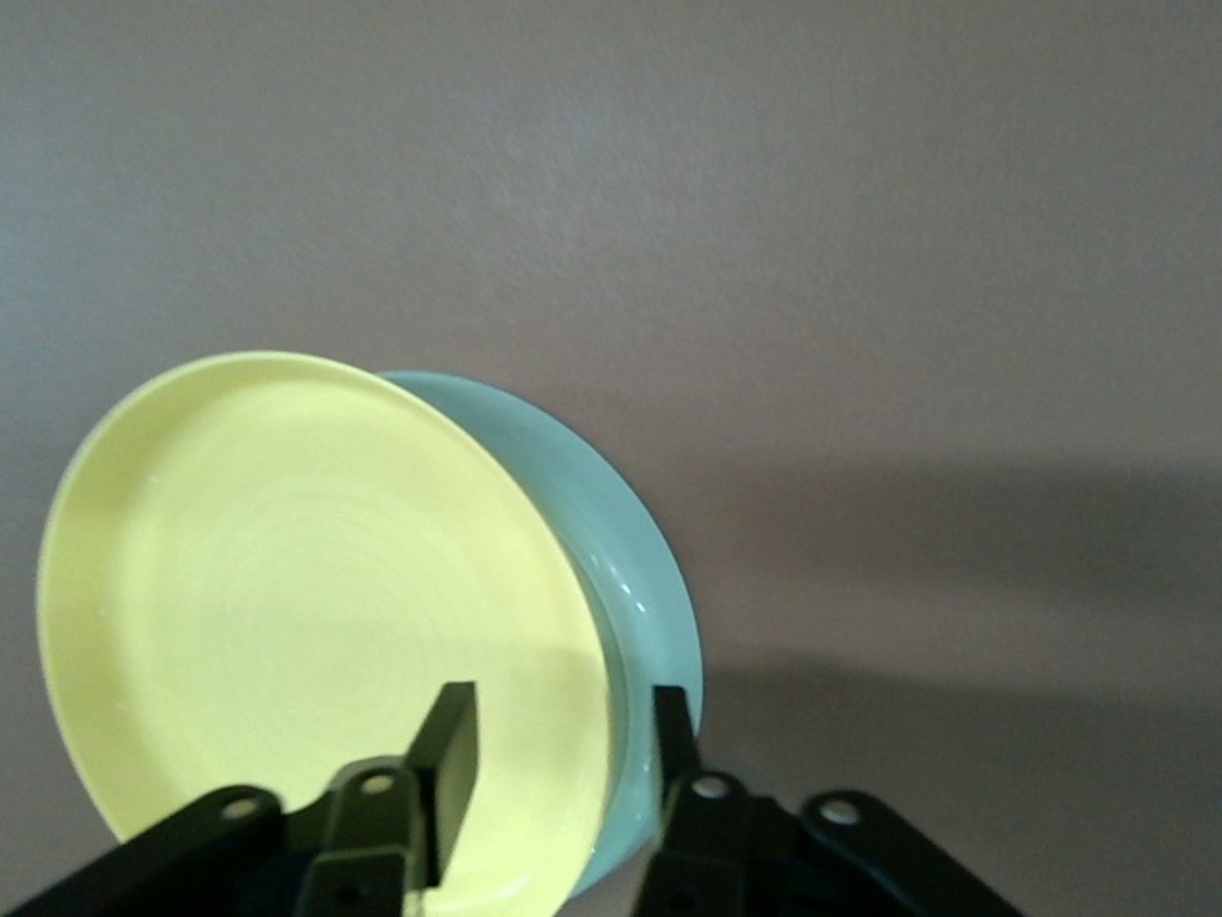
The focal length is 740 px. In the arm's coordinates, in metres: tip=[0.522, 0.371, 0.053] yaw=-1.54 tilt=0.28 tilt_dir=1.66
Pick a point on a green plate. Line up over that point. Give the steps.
Green plate: pixel (621, 554)
Spot straight below the gripper: (576, 716)
Gap right in the image ≈ 0.005 m
Gap up in the image ≈ 0.033 m
Image right, in the arm's axes = (cos(yaw), sin(yaw)) = (cos(-1.54), sin(-1.54)) = (0.031, -1.000)
Image up, in the arm's axes = (-sin(yaw), cos(yaw)) = (1.000, 0.031)
Move = gap right * image right + gap up * image up = 0.005 * (0.031, -1.000) + 0.033 * (1.000, 0.031) = (0.033, -0.004) m
Target = tip + move = (0.522, 0.371) + (0.033, -0.004) = (0.555, 0.367) m
Length of the move = sqrt(0.033^2 + (-0.004)^2) = 0.033 m
Lined up before the move (within 0.02 m)? 0.033 >= 0.02, so no
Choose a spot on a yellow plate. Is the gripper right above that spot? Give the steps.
Yellow plate: pixel (287, 593)
Spot straight below the gripper: (576, 716)
Gap right in the image ≈ -0.081 m
Gap up in the image ≈ 0.023 m
Image right, in the arm's axes = (cos(yaw), sin(yaw)) = (cos(-1.54), sin(-1.54)) = (0.031, -1.000)
Image up, in the arm's axes = (-sin(yaw), cos(yaw)) = (1.000, 0.031)
Move = gap right * image right + gap up * image up = -0.081 * (0.031, -1.000) + 0.023 * (1.000, 0.031) = (0.020, 0.082) m
Target = tip + move = (0.522, 0.371) + (0.020, 0.082) = (0.542, 0.453) m
Length of the move = sqrt(0.020^2 + 0.082^2) = 0.084 m
Lined up (within 0.02 m)? 0.084 >= 0.02, so no
